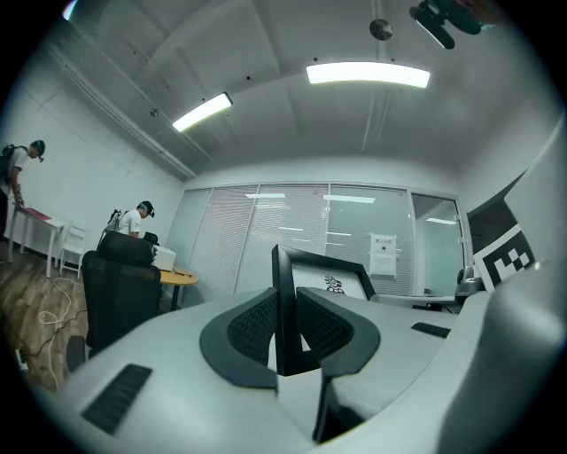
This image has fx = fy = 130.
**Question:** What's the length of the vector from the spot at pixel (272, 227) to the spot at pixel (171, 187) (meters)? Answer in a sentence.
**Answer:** The distance is about 2.97 metres.

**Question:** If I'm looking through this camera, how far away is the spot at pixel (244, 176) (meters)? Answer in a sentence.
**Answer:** It's about 2.51 metres away.

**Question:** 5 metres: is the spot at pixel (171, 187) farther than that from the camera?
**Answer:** No

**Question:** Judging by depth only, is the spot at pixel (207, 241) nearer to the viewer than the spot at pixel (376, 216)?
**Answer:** No

